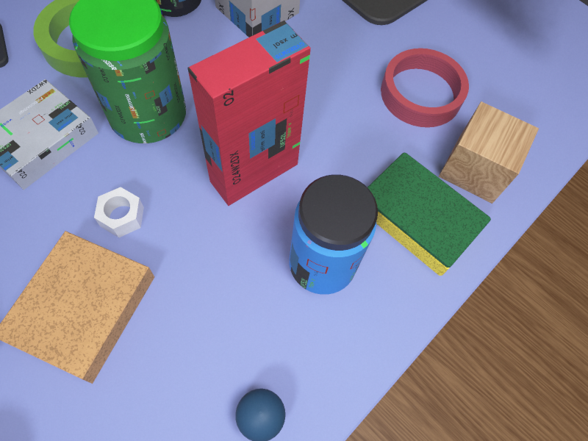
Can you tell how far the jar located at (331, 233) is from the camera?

~35.9 centimeters

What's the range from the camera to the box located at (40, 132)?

~48.9 centimeters

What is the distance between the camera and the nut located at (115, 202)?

~48.1 centimeters

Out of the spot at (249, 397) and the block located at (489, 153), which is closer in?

the spot at (249, 397)

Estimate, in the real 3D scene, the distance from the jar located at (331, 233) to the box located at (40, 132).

~32.0 centimeters

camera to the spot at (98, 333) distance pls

~40.9 centimeters

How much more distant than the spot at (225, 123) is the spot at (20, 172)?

~9.3 centimeters

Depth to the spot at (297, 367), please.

~43.3 centimeters

